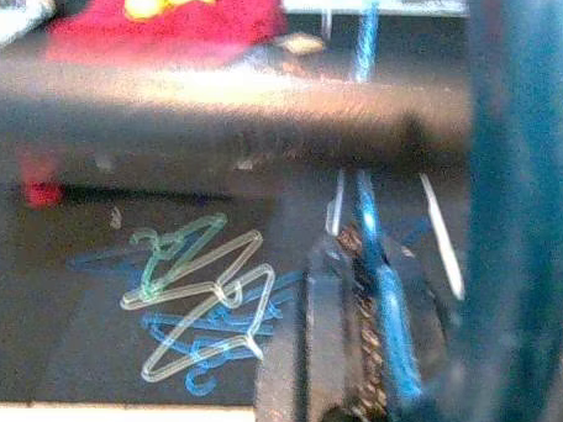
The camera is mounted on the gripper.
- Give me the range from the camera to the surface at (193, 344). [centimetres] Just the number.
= 103.7
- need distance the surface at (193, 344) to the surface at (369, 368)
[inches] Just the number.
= 40.0
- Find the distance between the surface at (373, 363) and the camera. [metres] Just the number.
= 0.071
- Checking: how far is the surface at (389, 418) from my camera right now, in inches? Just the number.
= 2.5
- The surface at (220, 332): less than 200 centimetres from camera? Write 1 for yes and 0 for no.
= 1
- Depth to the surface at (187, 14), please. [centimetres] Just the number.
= 119.8
